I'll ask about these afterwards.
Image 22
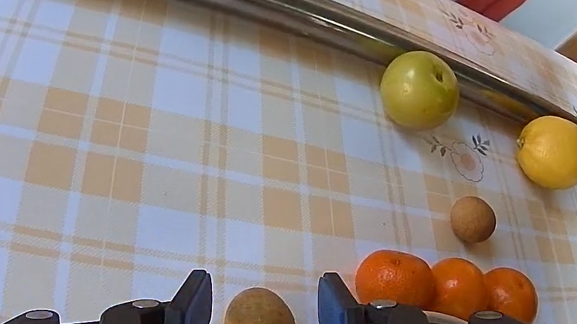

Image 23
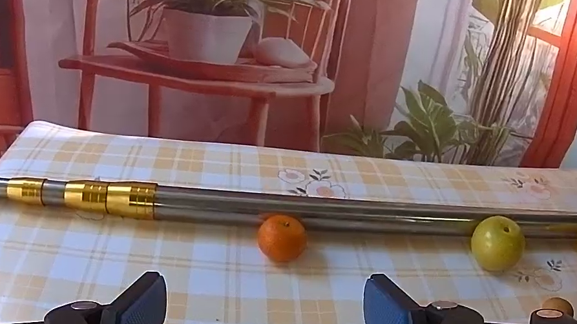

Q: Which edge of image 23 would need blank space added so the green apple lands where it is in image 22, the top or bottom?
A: bottom
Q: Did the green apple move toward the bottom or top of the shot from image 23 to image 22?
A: top
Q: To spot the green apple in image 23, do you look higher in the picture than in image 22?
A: no
